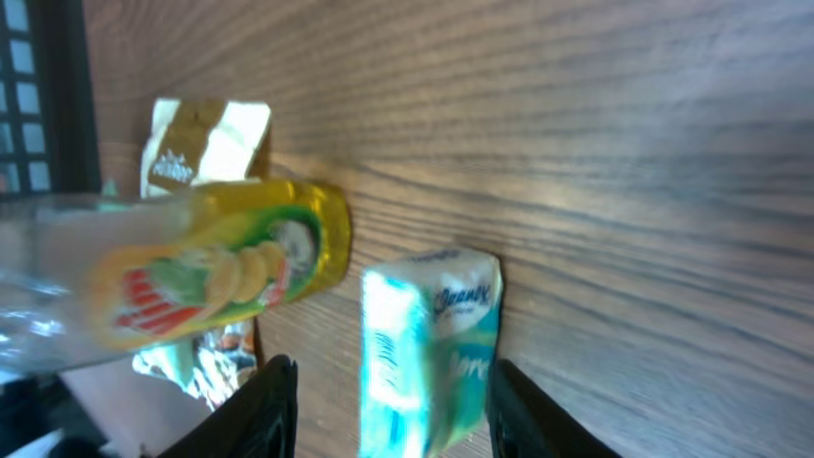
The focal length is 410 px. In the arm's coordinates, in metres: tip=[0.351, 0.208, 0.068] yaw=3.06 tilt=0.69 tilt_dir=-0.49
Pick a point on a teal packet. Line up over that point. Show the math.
Teal packet: pixel (430, 293)
Where the gripper would land: (527, 291)
Offset right in the picture: about -0.014 m
Offset up in the picture: about 0.009 m
Picture right, in the arm's axes = (cos(yaw), sin(yaw)) = (cos(3.06), sin(3.06)) = (-0.997, 0.082)
Picture up, in the arm's axes = (-sin(yaw), cos(yaw)) = (-0.082, -0.997)
Move = offset right * picture right + offset up * picture up = -0.014 * (-0.997, 0.082) + 0.009 * (-0.082, -0.997) = (0.013, -0.010) m
New position = tip + move = (0.351, 0.208) + (0.013, -0.010) = (0.364, 0.198) m
Distance to move = sqrt(0.013^2 + (-0.010)^2) = 0.016 m
Lined up to begin with (within 0.02 m)? 0.016 < 0.02, so yes
